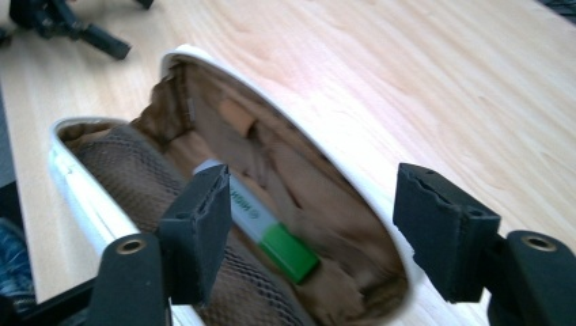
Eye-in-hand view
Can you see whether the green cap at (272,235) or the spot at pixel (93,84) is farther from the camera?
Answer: spot at pixel (93,84)
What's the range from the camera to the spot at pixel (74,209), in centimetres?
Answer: 15.9
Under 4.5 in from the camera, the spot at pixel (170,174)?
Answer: No
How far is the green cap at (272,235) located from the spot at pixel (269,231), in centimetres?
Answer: 0.4
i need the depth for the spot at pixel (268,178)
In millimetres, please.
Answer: 214
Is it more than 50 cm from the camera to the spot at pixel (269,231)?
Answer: No
